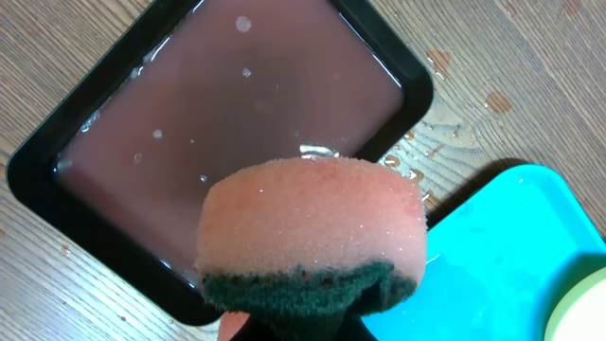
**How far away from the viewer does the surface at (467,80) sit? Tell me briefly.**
Estimated at 271mm.

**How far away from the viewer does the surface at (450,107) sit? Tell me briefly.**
Estimated at 274mm.

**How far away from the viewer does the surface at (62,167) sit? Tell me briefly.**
Estimated at 246mm.

